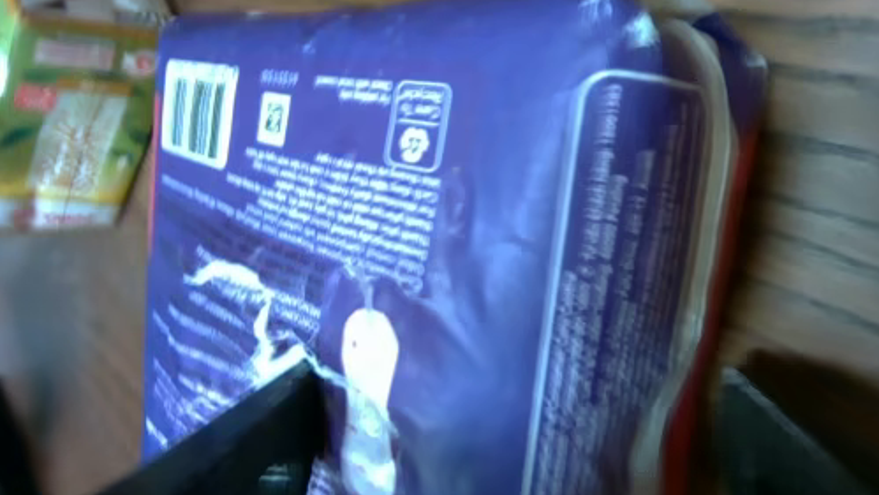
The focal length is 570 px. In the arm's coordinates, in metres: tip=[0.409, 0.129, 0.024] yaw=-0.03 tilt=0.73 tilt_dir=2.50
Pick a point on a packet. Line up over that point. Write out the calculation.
Packet: pixel (60, 46)
Where the gripper would land: (514, 396)
Gap right in the image: about -0.213 m
Gap up in the image: about 0.083 m
Image right, in the arm's axes = (cos(yaw), sin(yaw)) = (cos(-0.03), sin(-0.03)) = (1.000, -0.030)
Image up, in the arm's axes = (-sin(yaw), cos(yaw)) = (0.030, 1.000)
Move = gap right * image right + gap up * image up = -0.213 * (1.000, -0.030) + 0.083 * (0.030, 1.000) = (-0.211, 0.089) m
Target = tip + move = (0.409, 0.129) + (-0.211, 0.089) = (0.198, 0.218) m
Distance to move = sqrt((-0.211)^2 + 0.089^2) = 0.229 m
Lined up before the move (within 0.02 m)? 0.229 >= 0.02, so no
